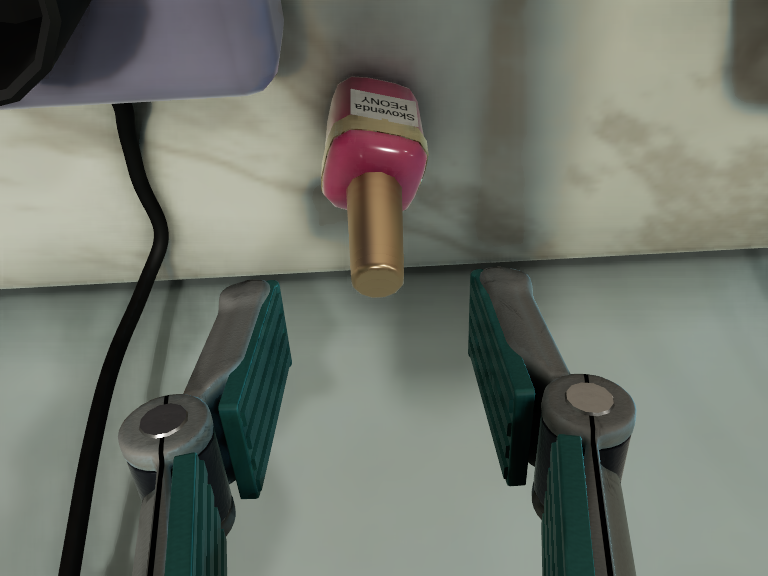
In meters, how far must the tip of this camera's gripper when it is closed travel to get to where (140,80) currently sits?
0.093

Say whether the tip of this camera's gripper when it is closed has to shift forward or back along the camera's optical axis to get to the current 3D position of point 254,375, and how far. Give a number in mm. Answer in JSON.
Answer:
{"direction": "back", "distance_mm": 21}

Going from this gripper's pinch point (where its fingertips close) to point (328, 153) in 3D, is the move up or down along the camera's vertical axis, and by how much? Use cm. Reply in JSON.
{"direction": "up", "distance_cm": 5.6}

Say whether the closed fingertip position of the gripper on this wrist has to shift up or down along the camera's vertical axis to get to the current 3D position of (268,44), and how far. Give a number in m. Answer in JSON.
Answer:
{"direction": "up", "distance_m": 0.076}

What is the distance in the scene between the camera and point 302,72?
0.205 m

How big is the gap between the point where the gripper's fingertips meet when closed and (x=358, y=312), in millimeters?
140

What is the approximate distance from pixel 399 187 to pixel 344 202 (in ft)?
0.065

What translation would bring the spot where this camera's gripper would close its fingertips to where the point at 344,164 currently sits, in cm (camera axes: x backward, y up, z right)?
(-5.0, 5.2, -1.1)

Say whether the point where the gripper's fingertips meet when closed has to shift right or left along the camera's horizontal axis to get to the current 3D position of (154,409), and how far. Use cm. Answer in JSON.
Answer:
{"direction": "left", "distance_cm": 3.7}

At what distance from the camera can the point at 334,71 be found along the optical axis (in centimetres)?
20.5

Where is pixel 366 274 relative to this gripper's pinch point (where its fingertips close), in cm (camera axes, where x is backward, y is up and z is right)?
(-2.8, 1.8, -0.3)

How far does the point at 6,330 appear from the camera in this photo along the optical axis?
277mm

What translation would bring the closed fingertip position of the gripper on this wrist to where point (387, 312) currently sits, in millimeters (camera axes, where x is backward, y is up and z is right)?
(-139, 3, 3)

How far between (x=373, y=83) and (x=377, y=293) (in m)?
0.077

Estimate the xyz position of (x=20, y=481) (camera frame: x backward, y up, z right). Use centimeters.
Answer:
(-23.1, -7.4, -13.9)

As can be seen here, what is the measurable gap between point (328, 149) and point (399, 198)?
2.8 cm

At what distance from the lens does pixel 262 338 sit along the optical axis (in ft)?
0.407

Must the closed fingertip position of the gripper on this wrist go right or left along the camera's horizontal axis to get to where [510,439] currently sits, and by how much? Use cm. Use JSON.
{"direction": "right", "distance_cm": 2.4}

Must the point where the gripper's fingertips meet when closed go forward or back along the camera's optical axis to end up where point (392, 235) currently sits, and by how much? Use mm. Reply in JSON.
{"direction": "forward", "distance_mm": 35}

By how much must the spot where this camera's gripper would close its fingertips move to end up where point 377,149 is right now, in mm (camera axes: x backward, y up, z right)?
(-48, 56, -1)
